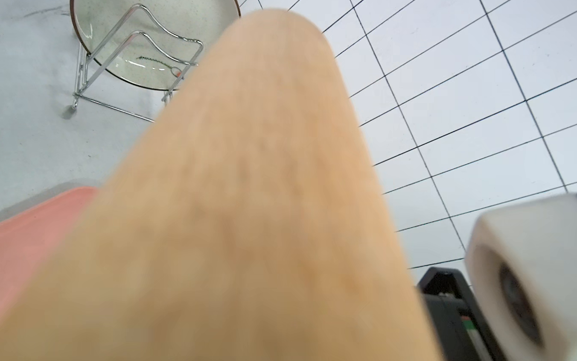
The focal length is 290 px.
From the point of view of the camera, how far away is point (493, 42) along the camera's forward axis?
0.461m

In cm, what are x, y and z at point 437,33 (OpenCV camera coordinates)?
(23.3, -22.0, 48.3)

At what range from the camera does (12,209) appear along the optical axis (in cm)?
23.7

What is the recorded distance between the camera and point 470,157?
51.1cm

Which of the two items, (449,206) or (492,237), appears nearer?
(492,237)

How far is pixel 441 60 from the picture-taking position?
490 mm

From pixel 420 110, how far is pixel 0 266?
0.586m

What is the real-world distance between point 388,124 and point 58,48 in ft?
1.698

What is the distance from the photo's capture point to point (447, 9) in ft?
1.546

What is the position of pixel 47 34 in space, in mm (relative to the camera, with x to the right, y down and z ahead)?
(-292, -165, 309)

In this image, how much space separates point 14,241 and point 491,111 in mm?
631

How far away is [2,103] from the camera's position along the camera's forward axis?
0.832 ft

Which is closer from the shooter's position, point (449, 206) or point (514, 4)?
point (514, 4)

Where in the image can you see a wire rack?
(141,33)

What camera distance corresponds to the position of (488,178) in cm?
50.9

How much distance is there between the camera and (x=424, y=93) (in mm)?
511

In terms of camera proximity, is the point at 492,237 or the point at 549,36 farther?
the point at 549,36

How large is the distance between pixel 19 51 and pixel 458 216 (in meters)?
0.674
